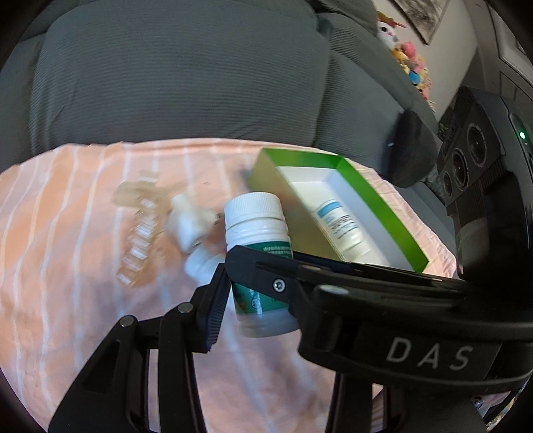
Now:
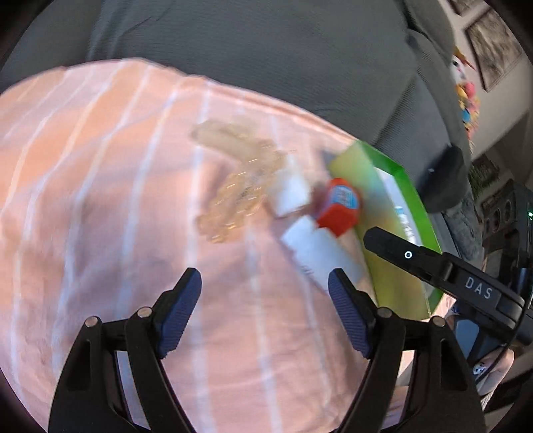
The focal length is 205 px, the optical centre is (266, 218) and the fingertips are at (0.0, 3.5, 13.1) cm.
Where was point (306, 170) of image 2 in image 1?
[221, 197]
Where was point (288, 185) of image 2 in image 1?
[179, 223]
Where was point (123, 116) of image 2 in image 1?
[65, 197]
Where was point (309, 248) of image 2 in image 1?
[207, 276]
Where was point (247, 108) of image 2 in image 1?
[163, 156]
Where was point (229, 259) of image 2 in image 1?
[145, 298]
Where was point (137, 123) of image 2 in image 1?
[75, 201]
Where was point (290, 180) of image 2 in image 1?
[180, 218]
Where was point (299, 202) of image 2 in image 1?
[192, 236]
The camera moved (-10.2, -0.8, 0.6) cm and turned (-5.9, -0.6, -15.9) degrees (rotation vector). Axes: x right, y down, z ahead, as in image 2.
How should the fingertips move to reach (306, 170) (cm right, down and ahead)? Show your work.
In image 1: (221, 197)
Lens distortion: small
Corrected for the turn = (221, 197) rotated by (5.9, 0.6, 15.9) degrees = (233, 164)
Disparity in x = 233 − 306 = -73 px
Pixels from centre = 233 − 266 = -33 px
Depth = (focal length × move right − pixels from centre × move ahead) / disparity = (205 × (-10.2) − (-33) × 0.6) / (-73) = (-2091 − (-19.8)) / (-73) = -2071.2 / (-73) = 28.4 cm
Right of the camera ≈ 5.7 cm
Down from the camera ≈ -6.9 cm
Offset = (right, down, depth) − fingertips = (5.7, -6.9, 28.4) − (0.0, 3.5, 13.1) = (5.7, -10.4, 15.3) cm
Is that point where the fingertips would close? no
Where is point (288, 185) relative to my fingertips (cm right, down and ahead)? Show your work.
In image 1: (179, 223)
Lens distortion: small
Corrected for the turn = (179, 223) rotated by (5.9, 0.6, 15.9) degrees = (186, 178)
Disparity in x = 186 − 288 = -102 px
Pixels from centre = 186 − 266 = -80 px
Depth = (focal length × move right − pixels from centre × move ahead) / disparity = (205 × (-10.2) − (-80) × 0.6) / (-102) = (-2091 − (-48)) / (-102) = -2043 / (-102) = 20.0 cm
Right of the camera = (x − centre x) × depth / focal length = (288 − 266) × 20.0 / 205 = 2.1 cm
Down from the camera = (y − centre y) × depth / focal length = (185 − 218) × 20.0 / 205 = -3.2 cm
Offset = (right, down, depth) − fingertips = (2.1, -3.2, 20.0) − (0.0, 3.5, 13.1) = (2.1, -6.7, 6.9) cm
Is that point where the fingertips would close? no
